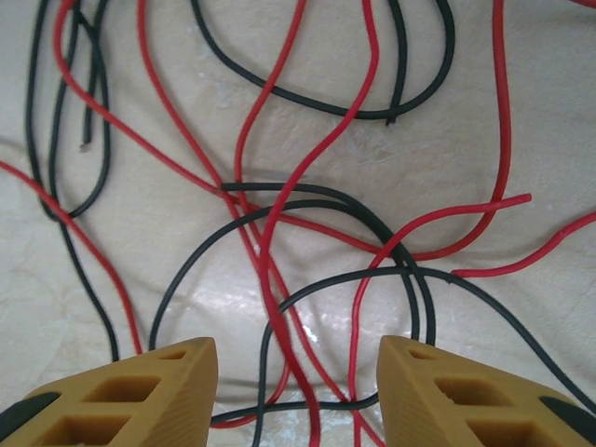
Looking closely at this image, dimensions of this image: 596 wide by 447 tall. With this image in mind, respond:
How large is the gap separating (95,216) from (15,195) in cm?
4.6

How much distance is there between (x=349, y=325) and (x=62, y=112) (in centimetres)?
16.2

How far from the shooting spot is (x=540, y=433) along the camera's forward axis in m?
0.056

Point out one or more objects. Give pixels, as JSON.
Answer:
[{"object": "red cable", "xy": [275, 309]}]

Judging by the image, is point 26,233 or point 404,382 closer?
point 404,382

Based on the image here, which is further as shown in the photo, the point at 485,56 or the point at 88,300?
the point at 88,300

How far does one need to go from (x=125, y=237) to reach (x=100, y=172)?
0.032 meters

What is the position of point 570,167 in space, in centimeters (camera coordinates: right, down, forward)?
(9.8, -1.9, 13.0)

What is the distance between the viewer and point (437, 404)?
6.2 cm

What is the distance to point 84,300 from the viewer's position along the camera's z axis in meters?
0.184

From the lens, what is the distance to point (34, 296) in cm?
19.0

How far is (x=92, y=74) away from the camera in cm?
15.8

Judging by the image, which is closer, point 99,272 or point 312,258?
point 312,258

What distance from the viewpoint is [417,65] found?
5.29 inches

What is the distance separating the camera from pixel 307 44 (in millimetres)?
141

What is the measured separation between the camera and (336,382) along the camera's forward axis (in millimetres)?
164

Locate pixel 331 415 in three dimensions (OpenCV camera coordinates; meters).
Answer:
(0.016, 0.089, 0.168)

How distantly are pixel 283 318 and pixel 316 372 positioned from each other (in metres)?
0.030
